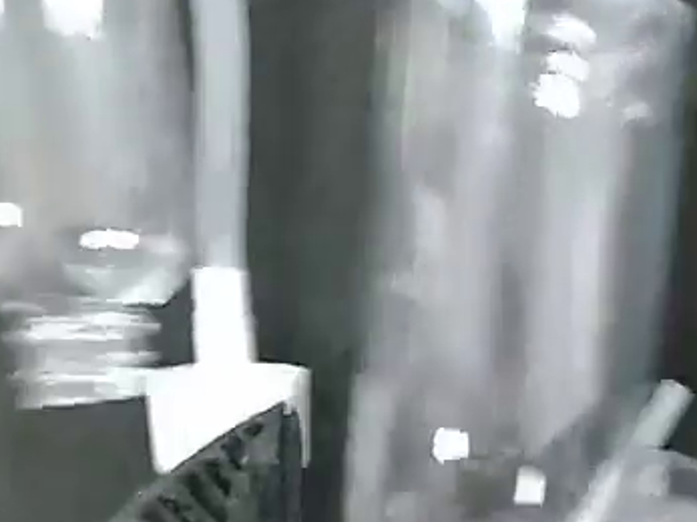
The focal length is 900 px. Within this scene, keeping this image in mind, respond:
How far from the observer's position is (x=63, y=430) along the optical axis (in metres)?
0.163

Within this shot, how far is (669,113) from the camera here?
0.139 metres

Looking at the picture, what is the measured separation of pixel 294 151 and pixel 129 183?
0.093ft

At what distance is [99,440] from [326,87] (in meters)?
0.073

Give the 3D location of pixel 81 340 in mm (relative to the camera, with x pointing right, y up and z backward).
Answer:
(-46, -14, -160)

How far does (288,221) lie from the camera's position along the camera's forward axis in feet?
0.515

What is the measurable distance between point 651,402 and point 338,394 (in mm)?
52

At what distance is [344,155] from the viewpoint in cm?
15.5

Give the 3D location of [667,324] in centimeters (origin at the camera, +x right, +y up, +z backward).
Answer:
(5.1, -1.0, -14.1)

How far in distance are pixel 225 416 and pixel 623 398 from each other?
64 millimetres

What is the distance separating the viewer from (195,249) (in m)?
0.156

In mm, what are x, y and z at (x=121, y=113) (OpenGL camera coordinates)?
(-38, 25, -159)

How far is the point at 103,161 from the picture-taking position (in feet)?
0.520

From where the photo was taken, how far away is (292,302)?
0.156 m

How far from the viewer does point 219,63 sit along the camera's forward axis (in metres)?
0.156

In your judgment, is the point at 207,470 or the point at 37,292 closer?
the point at 207,470

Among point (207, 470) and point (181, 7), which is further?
point (181, 7)

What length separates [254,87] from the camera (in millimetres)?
160

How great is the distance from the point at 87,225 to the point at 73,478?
4.5 cm

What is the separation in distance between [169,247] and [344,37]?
0.152ft
